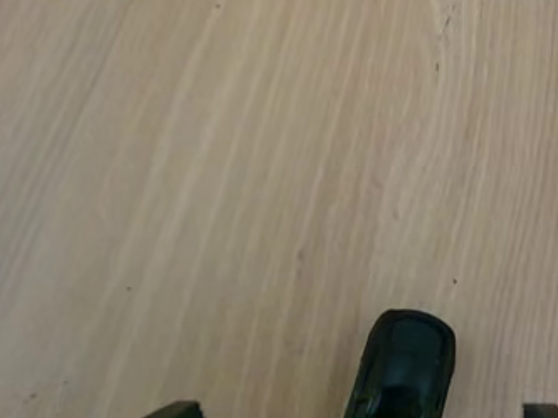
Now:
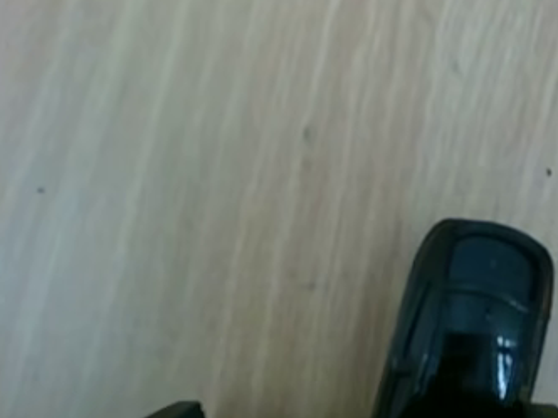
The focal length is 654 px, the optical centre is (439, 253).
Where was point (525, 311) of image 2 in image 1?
[438, 364]
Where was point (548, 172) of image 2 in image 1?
[454, 281]
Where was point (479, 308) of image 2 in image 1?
[410, 361]
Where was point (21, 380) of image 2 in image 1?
[108, 410]
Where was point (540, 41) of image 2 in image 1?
[449, 199]
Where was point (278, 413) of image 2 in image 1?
out of view
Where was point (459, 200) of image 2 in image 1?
[397, 298]
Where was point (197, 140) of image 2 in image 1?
[230, 258]
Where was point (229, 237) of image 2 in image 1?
[248, 320]
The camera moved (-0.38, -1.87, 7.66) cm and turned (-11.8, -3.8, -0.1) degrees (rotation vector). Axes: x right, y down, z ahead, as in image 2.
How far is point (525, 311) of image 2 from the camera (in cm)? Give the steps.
In image 1: (438, 364)
Lens distortion: small
With the camera's turn undone = (438, 364) rotated by (11.8, 3.8, 0.1) degrees = (481, 228)
Shift in y = 228 - 311 = -83 px
Pixels from centre = 228 - 253 = -25 px
Depth = (focal length * move down - pixels from centre * move ahead) / shift = (654 * (-1.87) - (-25) * 7.66) / (-83) = (-1222.98 - (-191.5)) / (-83) = -1031.48 / (-83) = 12.4 cm
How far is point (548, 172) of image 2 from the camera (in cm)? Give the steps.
In image 1: (454, 281)
Lens distortion: small
With the camera's turn undone = (454, 281) rotated by (11.8, 3.8, 0.1) degrees = (498, 145)
Shift in x = 498 - 548 = -50 px
Pixels from centre = 498 - 439 = 59 px
Depth = (focal length * move right - pixels from centre * move ahead) / shift = (654 * (-0.38) - 59 * 7.66) / (-50) = (-248.52 - 451.94) / (-50) = -700.46 / (-50) = 14.0 cm
